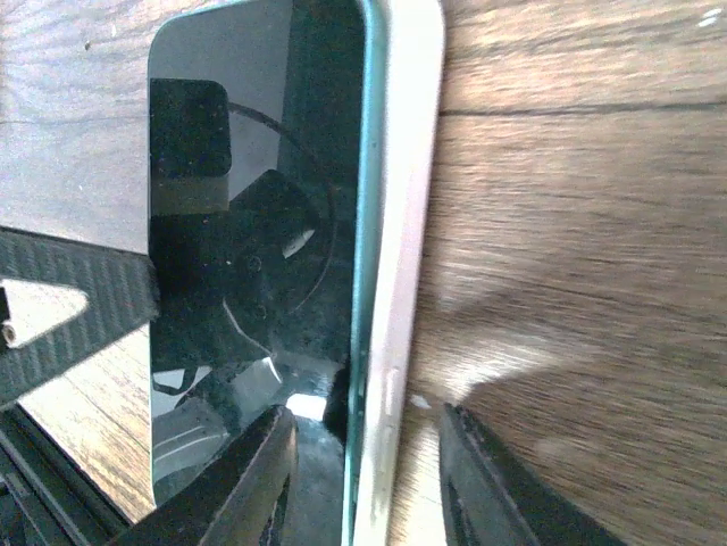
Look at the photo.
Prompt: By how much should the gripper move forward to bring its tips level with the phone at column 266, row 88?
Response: 0.037 meters.

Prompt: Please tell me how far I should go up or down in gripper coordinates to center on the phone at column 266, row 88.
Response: Move 0.067 meters up.

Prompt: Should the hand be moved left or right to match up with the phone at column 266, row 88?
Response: Left, that's it.

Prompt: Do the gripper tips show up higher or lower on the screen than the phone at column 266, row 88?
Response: The gripper tips are lower in the picture.

